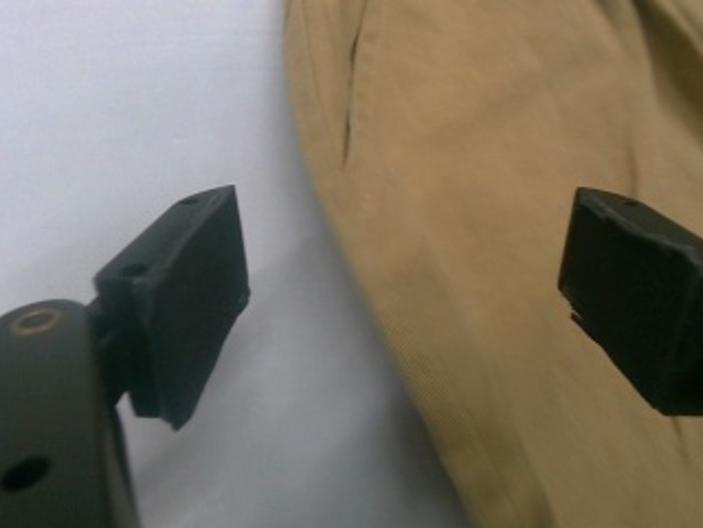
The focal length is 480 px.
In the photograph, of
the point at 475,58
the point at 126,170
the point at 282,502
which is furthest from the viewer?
the point at 475,58

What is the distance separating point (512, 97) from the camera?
15.1 centimetres

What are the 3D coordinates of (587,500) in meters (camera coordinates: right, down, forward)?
(0.054, 0.054, 0.106)

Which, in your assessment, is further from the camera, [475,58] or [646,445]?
[475,58]

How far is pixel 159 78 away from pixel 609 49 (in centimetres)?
15.0

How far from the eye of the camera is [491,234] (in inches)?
5.10

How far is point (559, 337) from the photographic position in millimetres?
121

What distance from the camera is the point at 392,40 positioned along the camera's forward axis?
0.488ft

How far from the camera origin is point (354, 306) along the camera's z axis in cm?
12.0

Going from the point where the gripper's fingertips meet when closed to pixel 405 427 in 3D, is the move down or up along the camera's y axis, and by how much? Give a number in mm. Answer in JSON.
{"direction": "down", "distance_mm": 43}

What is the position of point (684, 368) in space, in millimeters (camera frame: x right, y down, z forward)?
(54, 17, 74)

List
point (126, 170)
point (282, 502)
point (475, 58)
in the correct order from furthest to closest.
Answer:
point (475, 58), point (126, 170), point (282, 502)

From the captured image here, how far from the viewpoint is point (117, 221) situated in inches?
4.83

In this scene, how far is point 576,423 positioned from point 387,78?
10.8 cm

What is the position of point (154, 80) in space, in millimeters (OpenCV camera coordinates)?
(-56, -53, 139)

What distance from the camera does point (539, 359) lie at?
4.64 inches

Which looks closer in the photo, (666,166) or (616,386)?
(616,386)

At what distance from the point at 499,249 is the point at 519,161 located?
0.032m

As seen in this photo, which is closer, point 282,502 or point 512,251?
point 282,502

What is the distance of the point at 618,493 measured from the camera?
0.351ft

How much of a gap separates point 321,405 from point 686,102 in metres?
0.160

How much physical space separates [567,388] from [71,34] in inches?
6.61

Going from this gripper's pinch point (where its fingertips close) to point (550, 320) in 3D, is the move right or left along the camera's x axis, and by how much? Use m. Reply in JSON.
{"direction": "right", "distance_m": 0.043}

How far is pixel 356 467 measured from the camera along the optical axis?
110 millimetres

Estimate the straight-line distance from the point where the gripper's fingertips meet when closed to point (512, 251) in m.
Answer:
0.041

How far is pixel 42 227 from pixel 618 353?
5.21 inches

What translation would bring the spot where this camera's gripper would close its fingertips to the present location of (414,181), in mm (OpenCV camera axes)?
(8, -18, 23)
